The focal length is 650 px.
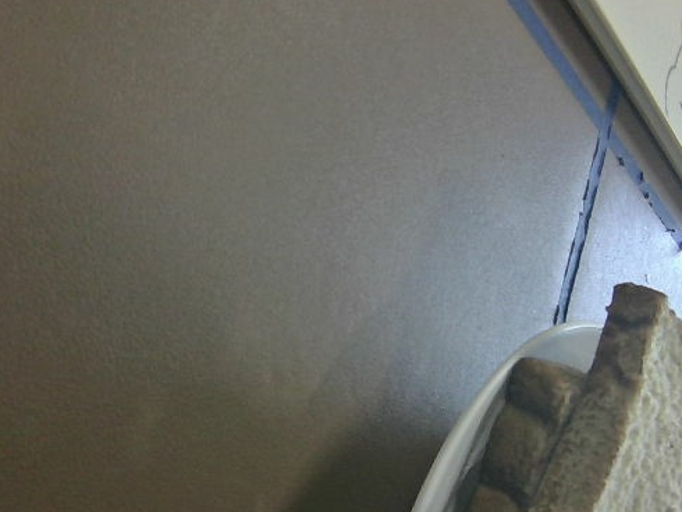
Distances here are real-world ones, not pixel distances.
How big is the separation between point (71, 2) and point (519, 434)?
14.6 cm

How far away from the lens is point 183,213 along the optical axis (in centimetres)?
14.7

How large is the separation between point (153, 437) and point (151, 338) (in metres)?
0.02

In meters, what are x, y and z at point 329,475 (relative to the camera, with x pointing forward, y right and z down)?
(0.177, -0.003, 0.060)

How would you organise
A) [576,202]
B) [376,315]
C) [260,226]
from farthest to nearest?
[576,202] → [376,315] → [260,226]

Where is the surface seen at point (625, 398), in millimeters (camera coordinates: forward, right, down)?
(166, 75, 38)

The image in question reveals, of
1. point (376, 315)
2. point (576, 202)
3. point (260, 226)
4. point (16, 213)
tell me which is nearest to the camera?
point (16, 213)

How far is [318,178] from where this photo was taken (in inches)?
6.86

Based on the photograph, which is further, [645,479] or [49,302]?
[645,479]

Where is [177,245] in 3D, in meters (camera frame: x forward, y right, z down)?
(0.146, -0.036, -0.002)

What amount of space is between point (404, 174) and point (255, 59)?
59 millimetres

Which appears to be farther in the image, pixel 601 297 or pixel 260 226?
pixel 601 297

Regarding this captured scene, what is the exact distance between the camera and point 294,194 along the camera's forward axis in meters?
0.17

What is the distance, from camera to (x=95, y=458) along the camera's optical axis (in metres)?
0.13

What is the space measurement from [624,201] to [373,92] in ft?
0.59

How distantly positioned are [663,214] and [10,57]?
327 mm

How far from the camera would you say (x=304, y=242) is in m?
0.17

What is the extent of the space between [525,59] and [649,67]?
12.1 centimetres

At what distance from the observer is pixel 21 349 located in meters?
0.12

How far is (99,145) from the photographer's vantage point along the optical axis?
135mm

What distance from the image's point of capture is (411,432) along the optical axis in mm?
201

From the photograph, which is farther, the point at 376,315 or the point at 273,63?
the point at 376,315

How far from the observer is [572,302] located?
0.28 m
